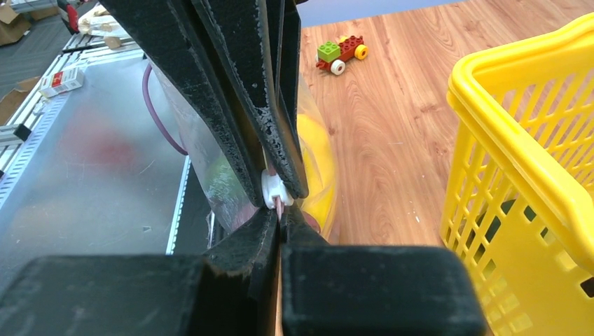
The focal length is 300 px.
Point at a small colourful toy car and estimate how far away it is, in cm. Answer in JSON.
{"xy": [335, 54], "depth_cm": 57.2}
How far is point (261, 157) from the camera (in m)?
0.109
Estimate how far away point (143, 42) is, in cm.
7.7
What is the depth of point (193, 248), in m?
0.419
